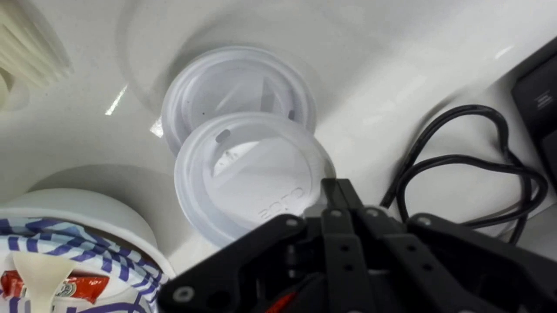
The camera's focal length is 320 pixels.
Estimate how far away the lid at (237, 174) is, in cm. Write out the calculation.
Physical size ≈ 8.3 cm
Endpoints: (178, 198), (318, 142)
Size in the image = √((318 − 178)² + (198 − 142)²) = 151 px
Distance from the camera = focal length × physical size ÷ size in the image = 320 × 8.3 ÷ 151 = 17.6 cm
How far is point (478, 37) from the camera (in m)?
0.215
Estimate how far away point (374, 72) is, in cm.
22.1
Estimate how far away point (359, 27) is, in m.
0.200
